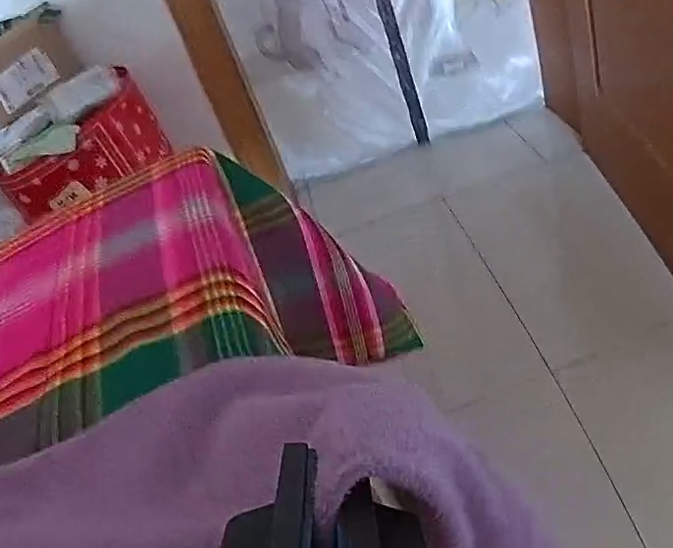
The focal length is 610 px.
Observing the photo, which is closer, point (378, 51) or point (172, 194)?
point (172, 194)

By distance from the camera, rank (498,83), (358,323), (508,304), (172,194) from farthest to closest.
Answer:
(498,83), (508,304), (358,323), (172,194)

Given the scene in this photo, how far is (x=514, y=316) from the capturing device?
1097 millimetres

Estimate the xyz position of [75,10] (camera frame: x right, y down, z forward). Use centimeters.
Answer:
(-51.3, -52.8, 103.3)

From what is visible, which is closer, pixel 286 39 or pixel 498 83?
pixel 286 39

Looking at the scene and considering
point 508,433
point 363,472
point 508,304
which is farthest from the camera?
point 508,304

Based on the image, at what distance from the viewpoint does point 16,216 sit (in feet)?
3.632

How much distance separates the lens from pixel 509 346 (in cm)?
104.8

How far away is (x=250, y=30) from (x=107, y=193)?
1.178 meters

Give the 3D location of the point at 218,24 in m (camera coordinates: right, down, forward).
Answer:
(-0.238, -0.511, 1.139)

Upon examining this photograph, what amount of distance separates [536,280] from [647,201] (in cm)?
28.7

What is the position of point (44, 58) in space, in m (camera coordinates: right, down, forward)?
(-0.526, -0.397, 0.954)

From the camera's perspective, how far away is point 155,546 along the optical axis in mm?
129

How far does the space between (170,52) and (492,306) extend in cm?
81.6

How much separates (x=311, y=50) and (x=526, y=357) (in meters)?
0.918

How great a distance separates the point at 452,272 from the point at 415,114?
561 millimetres

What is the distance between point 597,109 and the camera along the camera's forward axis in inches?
48.90

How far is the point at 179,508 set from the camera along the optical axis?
14.1cm

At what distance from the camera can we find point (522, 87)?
161.1cm

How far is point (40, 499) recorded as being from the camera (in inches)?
6.03

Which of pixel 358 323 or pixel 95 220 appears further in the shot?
pixel 358 323

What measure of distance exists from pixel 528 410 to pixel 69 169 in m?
0.869

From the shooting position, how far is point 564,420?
0.901 metres
